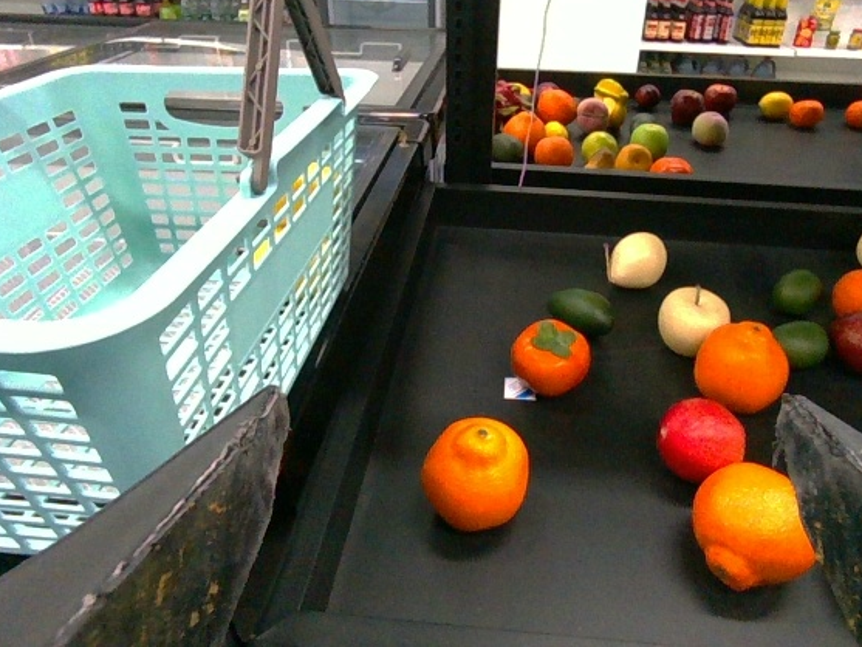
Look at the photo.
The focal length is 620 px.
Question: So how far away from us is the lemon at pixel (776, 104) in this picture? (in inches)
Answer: 63.1 in.

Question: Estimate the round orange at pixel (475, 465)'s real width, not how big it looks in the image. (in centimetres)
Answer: 9.1 cm.

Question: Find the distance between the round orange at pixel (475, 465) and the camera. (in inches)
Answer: 19.8 in.

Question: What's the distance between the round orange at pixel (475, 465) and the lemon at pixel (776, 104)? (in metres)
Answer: 1.483 m.

